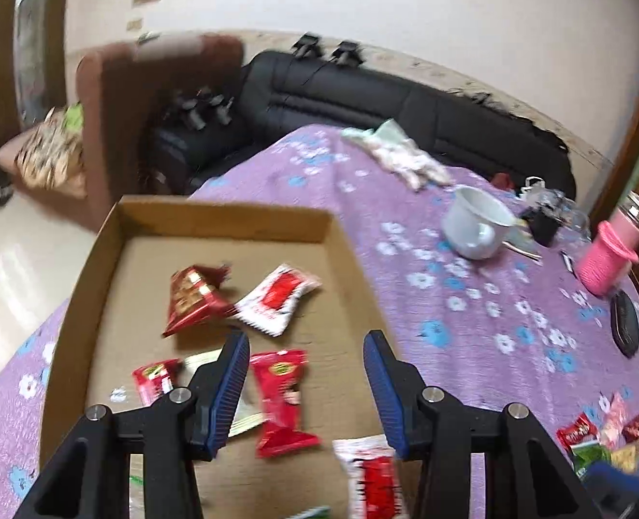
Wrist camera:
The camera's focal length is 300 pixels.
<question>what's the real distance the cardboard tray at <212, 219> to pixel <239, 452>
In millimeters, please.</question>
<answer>Roughly 193 mm.</answer>
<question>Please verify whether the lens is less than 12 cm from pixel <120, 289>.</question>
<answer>no</answer>
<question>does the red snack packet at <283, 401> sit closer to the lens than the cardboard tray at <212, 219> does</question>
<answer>yes</answer>
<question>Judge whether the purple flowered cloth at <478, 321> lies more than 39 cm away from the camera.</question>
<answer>no</answer>
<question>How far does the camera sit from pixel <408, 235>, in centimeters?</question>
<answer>It's roughly 34.5 cm from the lens.</answer>
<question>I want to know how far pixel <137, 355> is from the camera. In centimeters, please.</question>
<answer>Pixel <137, 355> sits about 16.5 cm away.</answer>
